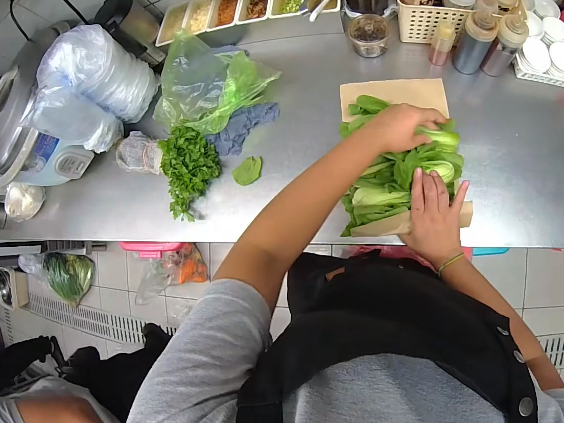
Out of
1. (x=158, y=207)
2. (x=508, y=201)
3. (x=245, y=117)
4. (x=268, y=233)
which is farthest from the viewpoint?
(x=158, y=207)

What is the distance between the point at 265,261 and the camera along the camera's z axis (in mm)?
336

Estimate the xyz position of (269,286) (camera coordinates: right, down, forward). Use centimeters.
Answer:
(-1.5, 7.9, 33.0)

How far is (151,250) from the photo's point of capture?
988 mm

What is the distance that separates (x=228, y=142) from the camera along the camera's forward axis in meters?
0.636

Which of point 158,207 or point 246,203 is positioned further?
point 158,207

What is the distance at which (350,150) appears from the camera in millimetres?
398

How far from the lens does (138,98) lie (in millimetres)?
650

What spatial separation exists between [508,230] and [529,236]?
2.00 inches

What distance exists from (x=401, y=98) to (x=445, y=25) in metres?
0.173

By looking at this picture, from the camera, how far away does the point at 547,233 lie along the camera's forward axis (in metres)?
0.448

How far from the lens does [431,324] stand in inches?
8.68

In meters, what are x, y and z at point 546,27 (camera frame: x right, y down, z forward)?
(0.523, -0.427, 0.401)

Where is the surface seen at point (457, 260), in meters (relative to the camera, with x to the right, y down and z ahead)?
(0.263, 0.070, 0.417)

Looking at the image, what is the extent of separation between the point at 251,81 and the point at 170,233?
1.220 feet

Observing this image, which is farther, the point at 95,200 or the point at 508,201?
the point at 95,200

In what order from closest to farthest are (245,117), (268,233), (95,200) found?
(268,233) → (245,117) → (95,200)

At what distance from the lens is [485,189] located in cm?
49.6

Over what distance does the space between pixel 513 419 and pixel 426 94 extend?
0.564 m

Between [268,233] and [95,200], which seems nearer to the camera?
[268,233]

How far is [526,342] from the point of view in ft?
0.931

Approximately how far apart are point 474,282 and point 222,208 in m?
0.492

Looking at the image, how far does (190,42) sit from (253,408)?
69.4cm
